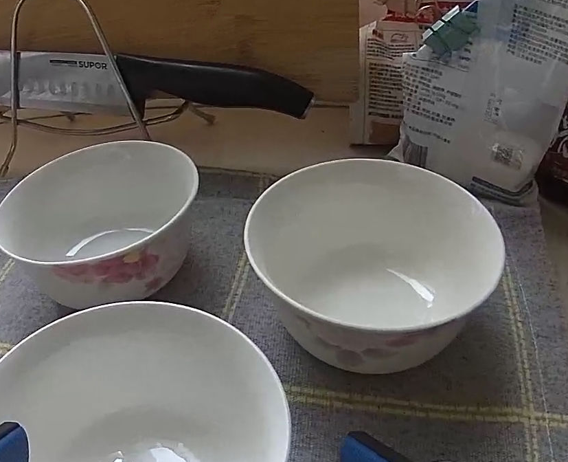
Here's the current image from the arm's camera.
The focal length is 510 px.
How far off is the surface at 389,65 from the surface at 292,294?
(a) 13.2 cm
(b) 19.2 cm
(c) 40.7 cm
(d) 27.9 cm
(b)
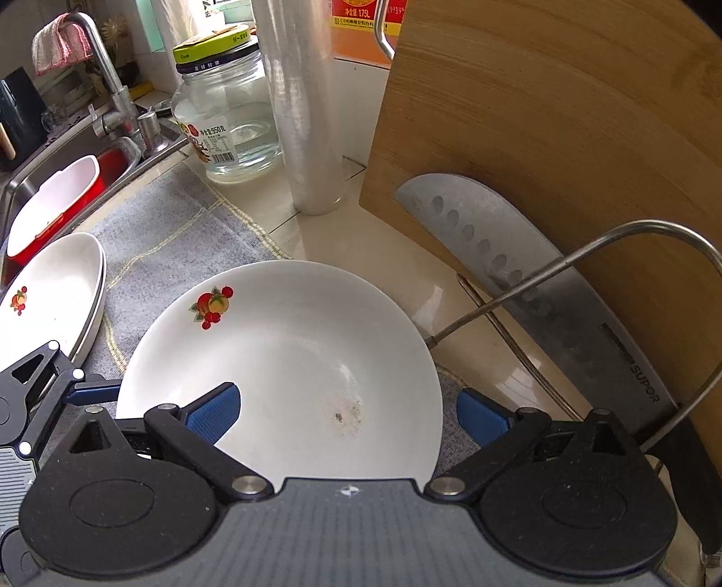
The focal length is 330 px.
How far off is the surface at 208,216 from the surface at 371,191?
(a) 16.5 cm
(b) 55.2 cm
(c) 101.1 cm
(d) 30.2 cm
(a)
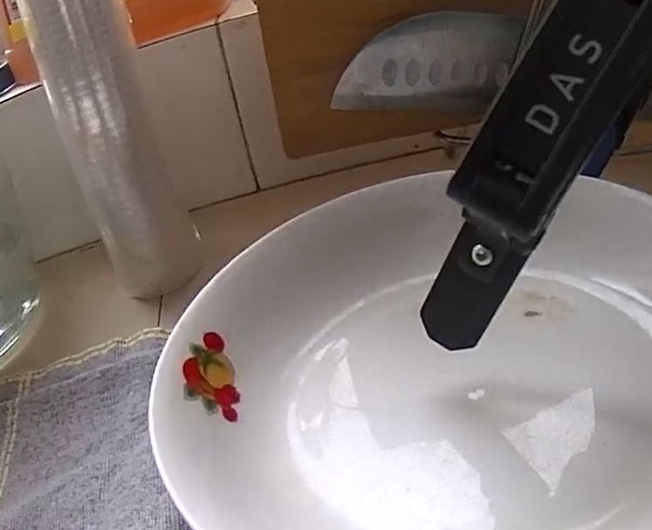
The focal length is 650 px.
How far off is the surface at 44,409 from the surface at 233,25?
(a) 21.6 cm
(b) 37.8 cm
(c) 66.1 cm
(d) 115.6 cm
(a)
